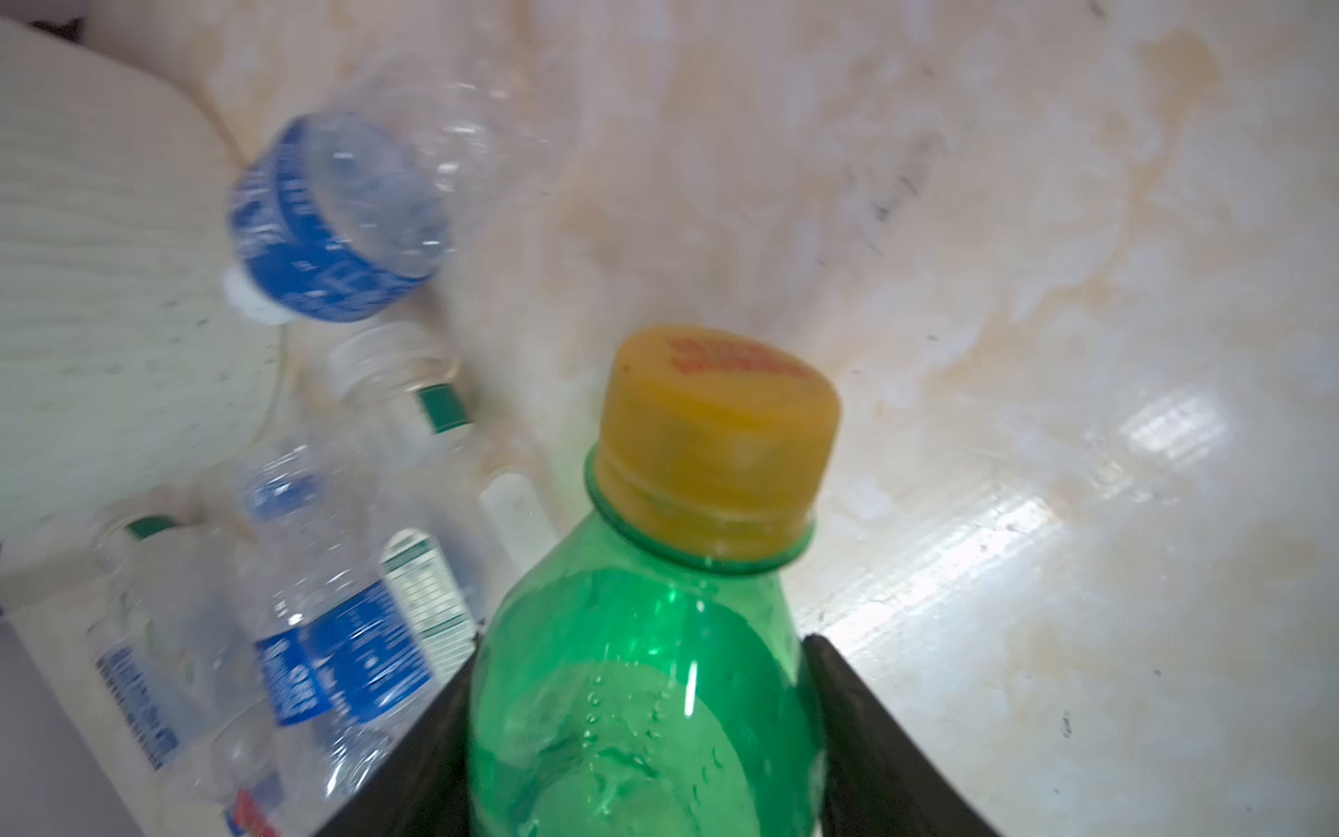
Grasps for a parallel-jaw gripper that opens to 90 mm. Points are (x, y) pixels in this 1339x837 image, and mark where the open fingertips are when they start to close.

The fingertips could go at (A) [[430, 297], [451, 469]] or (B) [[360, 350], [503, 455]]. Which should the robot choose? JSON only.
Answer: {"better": "B", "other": "blocked"}

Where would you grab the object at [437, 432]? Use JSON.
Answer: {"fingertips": [[433, 482], [480, 335]]}

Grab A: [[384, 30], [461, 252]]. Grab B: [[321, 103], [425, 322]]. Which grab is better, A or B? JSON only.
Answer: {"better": "B", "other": "slips"}

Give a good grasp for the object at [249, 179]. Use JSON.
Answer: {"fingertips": [[330, 101], [402, 331]]}

